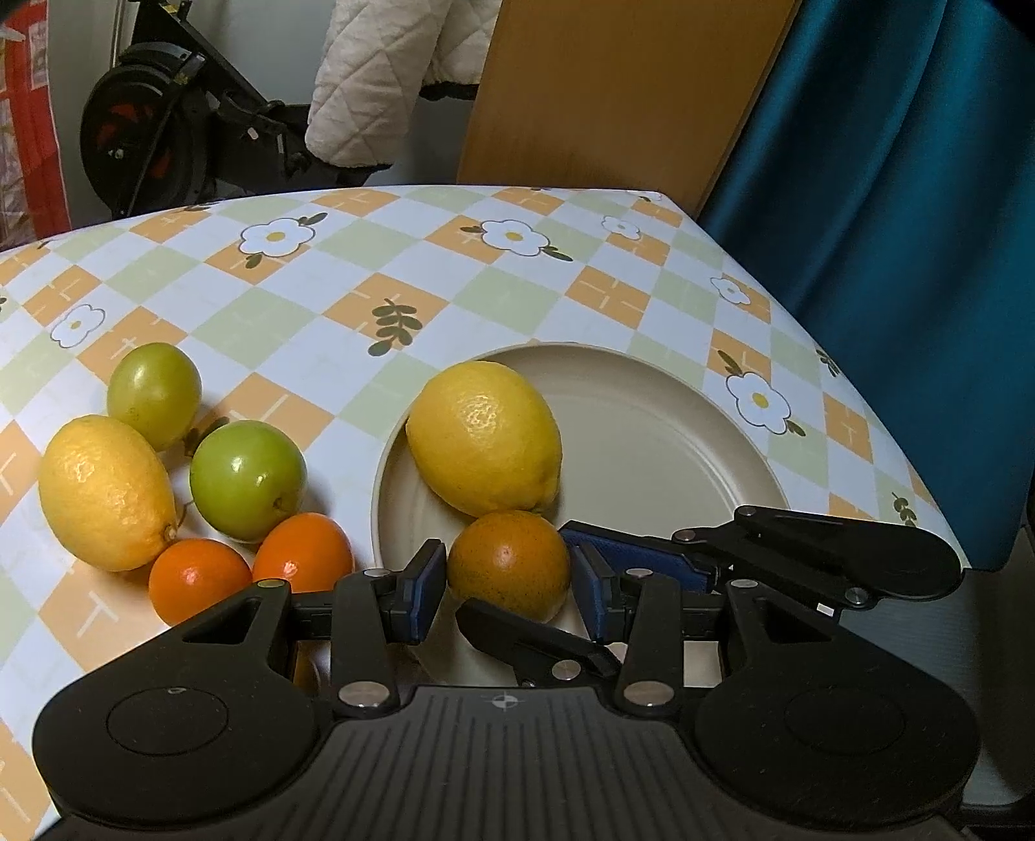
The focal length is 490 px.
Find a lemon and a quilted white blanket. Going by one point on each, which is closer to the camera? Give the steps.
Lemon: at (483, 436), depth ≈ 16.8 cm
Quilted white blanket: at (382, 48), depth ≈ 48.4 cm
Compare the depths: 16.8 < 48.4
Closer to the camera: lemon
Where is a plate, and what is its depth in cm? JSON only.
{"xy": [655, 459], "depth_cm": 23.7}
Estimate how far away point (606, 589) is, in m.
0.113
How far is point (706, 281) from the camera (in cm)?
39.0
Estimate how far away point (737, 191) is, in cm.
49.2
